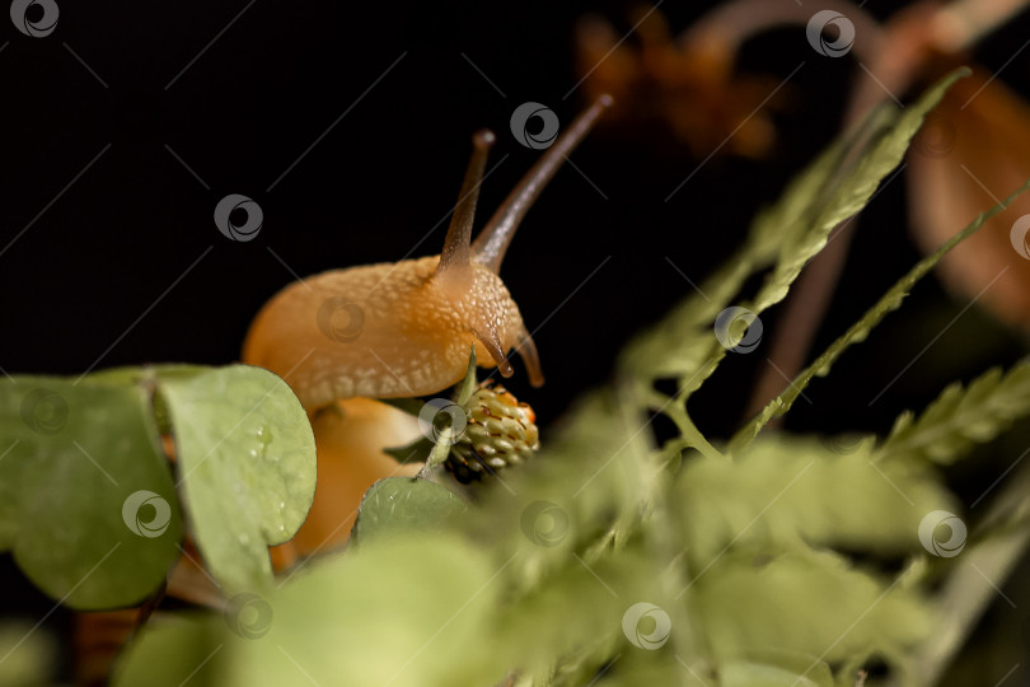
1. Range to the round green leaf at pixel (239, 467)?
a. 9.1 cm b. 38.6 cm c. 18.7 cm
a
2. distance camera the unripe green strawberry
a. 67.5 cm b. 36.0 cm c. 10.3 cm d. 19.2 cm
c
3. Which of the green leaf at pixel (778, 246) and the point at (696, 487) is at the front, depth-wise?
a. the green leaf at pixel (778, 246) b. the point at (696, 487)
b
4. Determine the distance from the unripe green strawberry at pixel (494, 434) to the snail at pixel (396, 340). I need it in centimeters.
1.3 cm
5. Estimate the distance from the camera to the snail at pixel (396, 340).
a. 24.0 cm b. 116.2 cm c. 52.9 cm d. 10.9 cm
d
